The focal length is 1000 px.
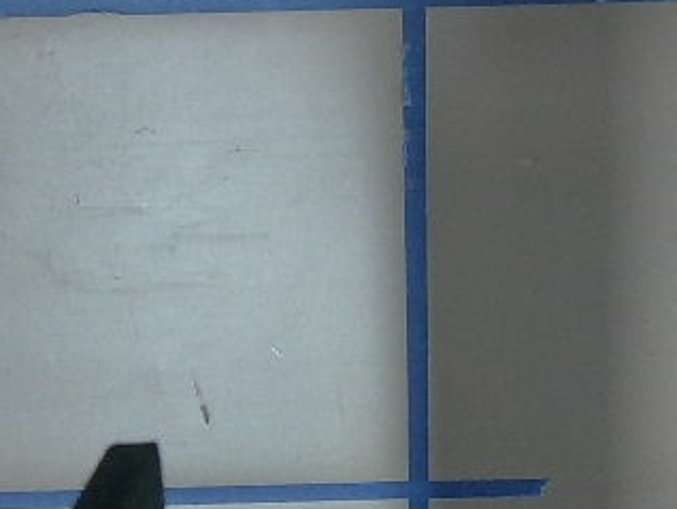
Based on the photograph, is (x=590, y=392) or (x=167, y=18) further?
(x=590, y=392)

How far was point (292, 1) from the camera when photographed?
410mm

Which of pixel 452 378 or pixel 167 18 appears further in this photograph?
pixel 452 378

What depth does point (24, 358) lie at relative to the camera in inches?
18.53

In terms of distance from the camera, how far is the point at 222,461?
48.5 centimetres

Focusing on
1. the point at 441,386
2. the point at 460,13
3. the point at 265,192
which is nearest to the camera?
the point at 460,13

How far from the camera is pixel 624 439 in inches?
18.60

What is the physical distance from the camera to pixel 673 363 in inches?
18.04

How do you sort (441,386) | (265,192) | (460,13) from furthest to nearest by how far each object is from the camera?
1. (441,386)
2. (265,192)
3. (460,13)

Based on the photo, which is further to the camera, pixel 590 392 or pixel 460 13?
pixel 590 392

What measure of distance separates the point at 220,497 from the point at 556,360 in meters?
0.175

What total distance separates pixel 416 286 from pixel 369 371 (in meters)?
0.048

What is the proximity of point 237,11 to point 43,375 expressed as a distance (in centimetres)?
19.3

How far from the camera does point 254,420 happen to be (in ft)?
1.565

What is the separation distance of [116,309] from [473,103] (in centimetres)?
18.6

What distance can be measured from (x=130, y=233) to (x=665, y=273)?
0.788 feet

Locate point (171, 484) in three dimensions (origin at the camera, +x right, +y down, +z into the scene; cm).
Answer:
(-8.1, 11.1, 49.1)

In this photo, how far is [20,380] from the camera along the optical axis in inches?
18.68

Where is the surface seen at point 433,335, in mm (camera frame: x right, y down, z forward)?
(44, 37, 458)

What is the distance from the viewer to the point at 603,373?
0.461m

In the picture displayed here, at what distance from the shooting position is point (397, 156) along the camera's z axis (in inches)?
16.95

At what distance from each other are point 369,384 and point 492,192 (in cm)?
10.8

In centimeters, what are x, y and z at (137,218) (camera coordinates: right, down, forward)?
(-8.9, -1.6, 44.5)
